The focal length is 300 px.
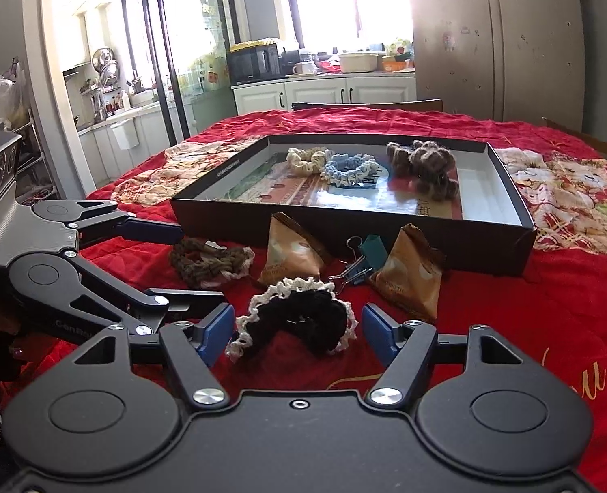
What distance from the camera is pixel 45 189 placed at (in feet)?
3.74

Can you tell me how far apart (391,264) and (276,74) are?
6.793 feet

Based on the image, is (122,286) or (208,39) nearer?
(122,286)

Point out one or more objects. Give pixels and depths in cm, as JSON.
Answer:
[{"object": "black shallow box", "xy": [500, 170], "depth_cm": 26.4}, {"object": "white frill", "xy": [301, 316], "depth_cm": 13.8}]

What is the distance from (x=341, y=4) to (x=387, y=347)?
8.193ft

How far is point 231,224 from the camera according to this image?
0.847 feet

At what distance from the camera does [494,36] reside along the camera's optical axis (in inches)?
35.57

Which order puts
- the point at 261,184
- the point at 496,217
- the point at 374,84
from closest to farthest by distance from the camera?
the point at 496,217 → the point at 261,184 → the point at 374,84

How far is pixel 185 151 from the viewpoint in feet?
1.92

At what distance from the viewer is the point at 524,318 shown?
15.3 centimetres

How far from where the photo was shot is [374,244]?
0.670 ft

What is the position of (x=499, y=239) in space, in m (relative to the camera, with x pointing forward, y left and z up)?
(0.174, -0.133, 0.003)

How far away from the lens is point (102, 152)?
296.0cm

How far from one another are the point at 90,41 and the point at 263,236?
430.9 cm

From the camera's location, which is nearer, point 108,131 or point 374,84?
point 374,84

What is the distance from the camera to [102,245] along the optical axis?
0.30 m

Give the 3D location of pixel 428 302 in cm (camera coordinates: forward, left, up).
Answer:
(16.6, -7.3, -3.4)

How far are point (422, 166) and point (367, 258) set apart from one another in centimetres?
12.4
